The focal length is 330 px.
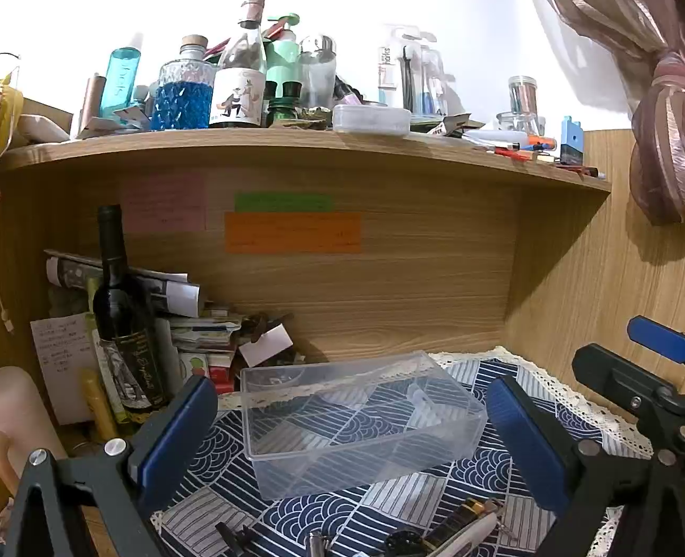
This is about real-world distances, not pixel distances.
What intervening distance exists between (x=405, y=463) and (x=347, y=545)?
109 mm

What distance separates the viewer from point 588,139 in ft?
1.178

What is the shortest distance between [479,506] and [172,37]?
0.747 metres

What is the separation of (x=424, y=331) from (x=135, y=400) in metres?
0.471

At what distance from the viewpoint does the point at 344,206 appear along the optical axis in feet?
1.575

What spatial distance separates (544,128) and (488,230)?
21.5cm

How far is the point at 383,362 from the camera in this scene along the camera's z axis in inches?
17.01

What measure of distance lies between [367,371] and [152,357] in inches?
11.14

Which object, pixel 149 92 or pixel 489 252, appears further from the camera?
pixel 489 252

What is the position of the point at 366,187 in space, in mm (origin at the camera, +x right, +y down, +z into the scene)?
(35, -138, 479)

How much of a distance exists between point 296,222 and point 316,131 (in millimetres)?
233

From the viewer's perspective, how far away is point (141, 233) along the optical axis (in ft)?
1.369

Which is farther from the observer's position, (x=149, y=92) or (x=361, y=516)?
(x=149, y=92)

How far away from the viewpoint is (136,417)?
0.291 metres

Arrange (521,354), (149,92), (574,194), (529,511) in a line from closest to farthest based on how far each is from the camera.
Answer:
(529,511), (149,92), (574,194), (521,354)

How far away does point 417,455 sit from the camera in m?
0.296

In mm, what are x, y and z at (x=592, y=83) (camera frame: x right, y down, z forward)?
(422, -338, 354)

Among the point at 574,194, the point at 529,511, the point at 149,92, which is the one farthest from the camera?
the point at 574,194

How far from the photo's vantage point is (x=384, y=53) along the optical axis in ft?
1.293

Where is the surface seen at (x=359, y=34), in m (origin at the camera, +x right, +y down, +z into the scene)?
(0.026, -0.407, 0.432)

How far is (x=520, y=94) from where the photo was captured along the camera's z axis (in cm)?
43.0

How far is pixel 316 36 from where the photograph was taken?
0.311 meters

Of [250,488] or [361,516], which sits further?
[250,488]
